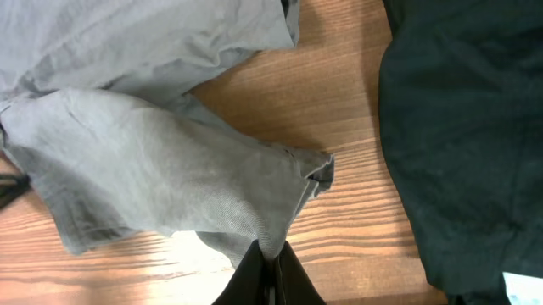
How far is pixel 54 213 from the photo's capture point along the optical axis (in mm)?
401

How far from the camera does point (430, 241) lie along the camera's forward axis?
0.948 feet

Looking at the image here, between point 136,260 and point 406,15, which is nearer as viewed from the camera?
point 406,15

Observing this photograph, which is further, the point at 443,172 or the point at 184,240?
the point at 184,240

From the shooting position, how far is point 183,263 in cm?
40.2

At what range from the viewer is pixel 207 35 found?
298 millimetres

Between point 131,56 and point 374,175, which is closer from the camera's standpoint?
point 374,175

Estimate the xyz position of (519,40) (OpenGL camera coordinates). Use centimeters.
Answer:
(21.7, 9.6, -23.6)

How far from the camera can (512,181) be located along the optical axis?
274 millimetres

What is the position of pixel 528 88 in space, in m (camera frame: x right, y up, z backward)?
(0.232, 0.056, -0.244)

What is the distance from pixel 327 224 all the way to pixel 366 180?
0.073 metres

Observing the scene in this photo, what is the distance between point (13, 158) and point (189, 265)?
1.018 feet

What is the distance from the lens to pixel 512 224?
10.98 inches

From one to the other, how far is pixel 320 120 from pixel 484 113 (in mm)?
157

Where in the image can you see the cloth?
[153, 161]

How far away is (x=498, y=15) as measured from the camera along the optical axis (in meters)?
0.233

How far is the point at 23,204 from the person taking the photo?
43.8cm

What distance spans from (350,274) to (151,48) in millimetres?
375
